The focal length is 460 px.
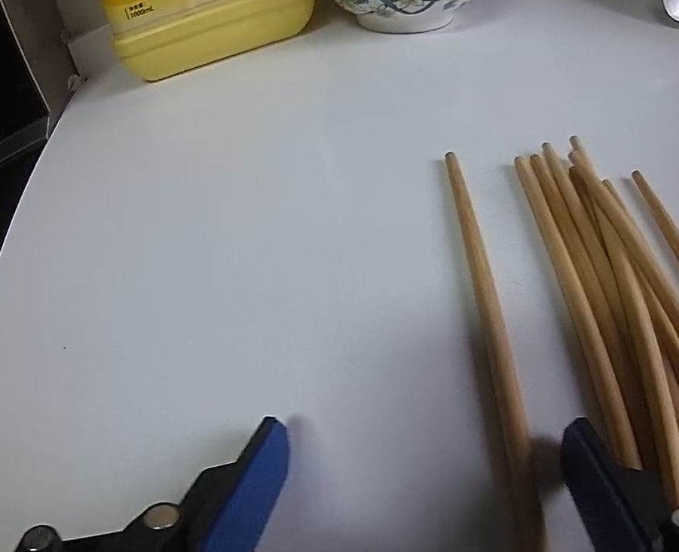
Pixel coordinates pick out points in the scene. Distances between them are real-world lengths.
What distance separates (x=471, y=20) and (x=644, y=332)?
10.17 inches

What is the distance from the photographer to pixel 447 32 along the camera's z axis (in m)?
0.269

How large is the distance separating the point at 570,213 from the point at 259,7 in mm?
227

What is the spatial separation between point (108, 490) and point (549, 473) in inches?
5.25

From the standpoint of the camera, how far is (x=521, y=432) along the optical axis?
11.2 cm

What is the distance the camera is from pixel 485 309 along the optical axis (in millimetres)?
137

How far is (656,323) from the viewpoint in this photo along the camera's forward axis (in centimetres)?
12.0

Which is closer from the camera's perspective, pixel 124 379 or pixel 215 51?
pixel 124 379

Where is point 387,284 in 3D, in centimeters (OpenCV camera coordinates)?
(1.6, 0.3, 15.3)

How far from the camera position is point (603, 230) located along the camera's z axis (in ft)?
0.481

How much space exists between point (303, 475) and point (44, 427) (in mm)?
103

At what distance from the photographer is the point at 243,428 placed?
0.425 feet

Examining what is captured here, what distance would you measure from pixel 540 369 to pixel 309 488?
75mm

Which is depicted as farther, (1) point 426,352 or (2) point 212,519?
(1) point 426,352

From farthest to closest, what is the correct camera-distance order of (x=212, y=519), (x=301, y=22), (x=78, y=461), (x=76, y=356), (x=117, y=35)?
(x=301, y=22)
(x=117, y=35)
(x=76, y=356)
(x=78, y=461)
(x=212, y=519)

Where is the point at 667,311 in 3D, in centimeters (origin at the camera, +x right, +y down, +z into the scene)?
(10.4, 1.0, 12.0)

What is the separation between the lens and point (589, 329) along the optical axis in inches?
4.90

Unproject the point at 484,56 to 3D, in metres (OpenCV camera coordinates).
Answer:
(0.081, -0.133, 0.245)

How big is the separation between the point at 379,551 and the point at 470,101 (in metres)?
0.202

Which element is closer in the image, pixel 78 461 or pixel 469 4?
pixel 78 461

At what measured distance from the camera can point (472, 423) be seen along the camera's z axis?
0.120m

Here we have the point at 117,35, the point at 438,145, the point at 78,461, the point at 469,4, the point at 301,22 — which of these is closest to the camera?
the point at 78,461

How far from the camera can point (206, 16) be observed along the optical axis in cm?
25.0
